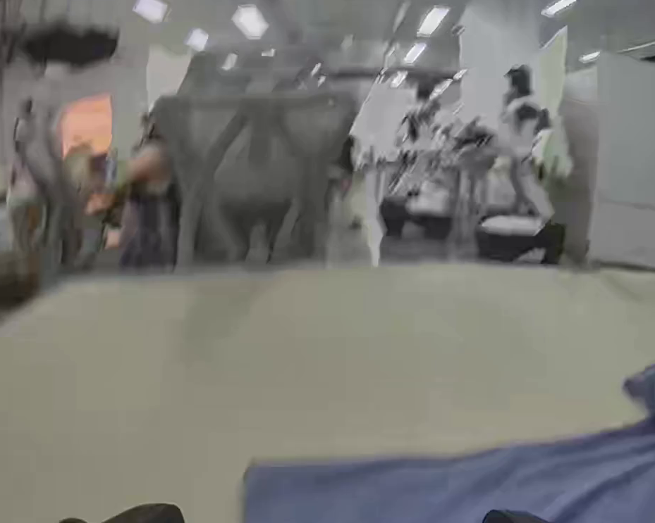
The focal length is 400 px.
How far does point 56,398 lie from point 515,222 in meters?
3.060

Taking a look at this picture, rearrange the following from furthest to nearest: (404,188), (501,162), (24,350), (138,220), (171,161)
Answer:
(404,188) → (501,162) → (138,220) → (171,161) → (24,350)

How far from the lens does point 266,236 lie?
1.111 meters

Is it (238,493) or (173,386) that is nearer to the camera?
(238,493)

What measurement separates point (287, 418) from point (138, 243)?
1.213m

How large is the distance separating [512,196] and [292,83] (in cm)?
312.8

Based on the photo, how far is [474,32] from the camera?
519.0 centimetres

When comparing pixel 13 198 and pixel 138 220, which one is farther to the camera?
pixel 13 198

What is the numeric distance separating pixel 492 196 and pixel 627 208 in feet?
4.314

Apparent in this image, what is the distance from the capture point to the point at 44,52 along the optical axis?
4.943 metres

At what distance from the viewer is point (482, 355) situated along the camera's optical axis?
563 mm

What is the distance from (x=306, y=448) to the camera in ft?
1.239

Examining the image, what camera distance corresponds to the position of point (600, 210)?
2.759m

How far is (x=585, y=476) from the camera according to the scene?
0.967 ft

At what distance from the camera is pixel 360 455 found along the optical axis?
0.365 m

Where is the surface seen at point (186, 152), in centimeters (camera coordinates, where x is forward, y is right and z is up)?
(97.0, -35.3, 28.7)

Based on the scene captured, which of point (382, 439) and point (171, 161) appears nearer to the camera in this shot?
point (382, 439)

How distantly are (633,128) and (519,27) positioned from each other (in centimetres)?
345.3

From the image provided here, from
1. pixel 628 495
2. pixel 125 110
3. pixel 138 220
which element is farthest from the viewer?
pixel 125 110

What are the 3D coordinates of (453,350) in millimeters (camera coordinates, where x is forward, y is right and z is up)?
(582, 192, -131)

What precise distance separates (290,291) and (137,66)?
22.171 ft

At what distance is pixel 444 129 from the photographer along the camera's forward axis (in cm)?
354.4

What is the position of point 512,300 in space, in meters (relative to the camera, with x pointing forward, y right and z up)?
(0.790, 0.392, -0.072)
